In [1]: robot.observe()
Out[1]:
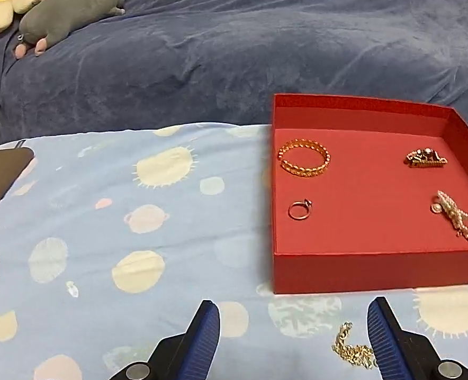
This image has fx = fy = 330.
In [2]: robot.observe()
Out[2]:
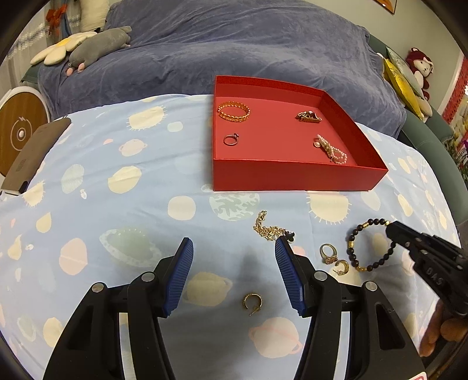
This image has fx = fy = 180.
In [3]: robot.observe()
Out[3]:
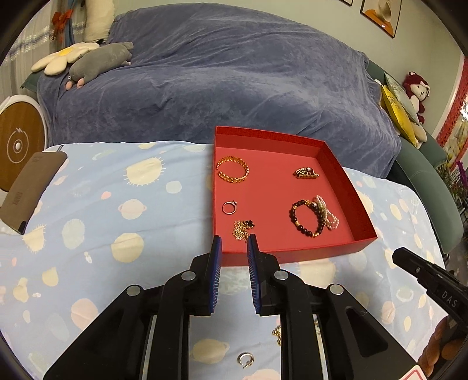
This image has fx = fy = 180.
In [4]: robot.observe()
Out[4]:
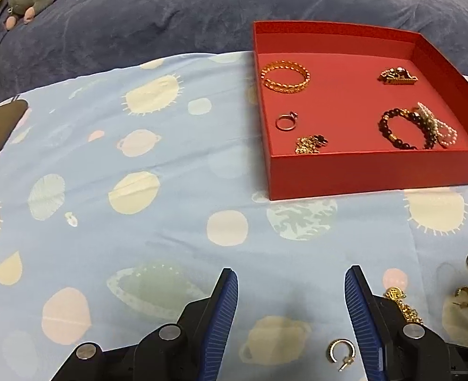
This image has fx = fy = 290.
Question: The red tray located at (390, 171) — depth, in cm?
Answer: Depth: 19.7 cm.

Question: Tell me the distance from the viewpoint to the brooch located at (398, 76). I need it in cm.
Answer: Depth: 30.4 cm.

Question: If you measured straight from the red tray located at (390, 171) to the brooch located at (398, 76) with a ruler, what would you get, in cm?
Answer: Estimated: 18.8 cm.

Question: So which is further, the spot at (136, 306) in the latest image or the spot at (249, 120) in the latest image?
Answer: The spot at (249, 120) in the latest image, by depth.

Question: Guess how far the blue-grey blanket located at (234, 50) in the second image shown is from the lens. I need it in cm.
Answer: The camera is 60.5 cm from the blue-grey blanket located at (234, 50) in the second image shown.

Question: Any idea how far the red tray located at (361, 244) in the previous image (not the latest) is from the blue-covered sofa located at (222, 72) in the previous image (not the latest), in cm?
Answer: Best guess: 87.6 cm.

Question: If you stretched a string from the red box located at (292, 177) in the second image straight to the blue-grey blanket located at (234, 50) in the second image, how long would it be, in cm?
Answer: Best guess: 75.2 cm.

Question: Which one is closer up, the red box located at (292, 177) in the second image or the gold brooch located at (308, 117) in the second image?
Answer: The red box is nearer.

